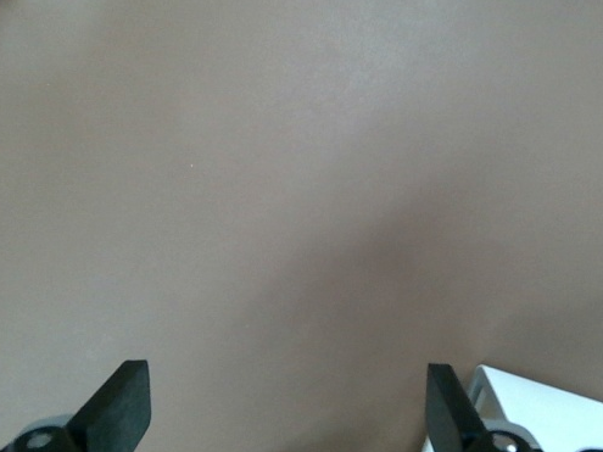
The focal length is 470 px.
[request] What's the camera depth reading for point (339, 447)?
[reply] 49.0 cm
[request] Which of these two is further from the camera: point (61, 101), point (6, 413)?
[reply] point (6, 413)
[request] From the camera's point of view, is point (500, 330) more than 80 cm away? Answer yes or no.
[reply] no
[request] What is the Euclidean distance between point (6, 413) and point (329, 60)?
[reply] 50.8 cm
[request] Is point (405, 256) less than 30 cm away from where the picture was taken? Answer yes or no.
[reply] no
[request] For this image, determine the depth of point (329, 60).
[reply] 40.5 cm
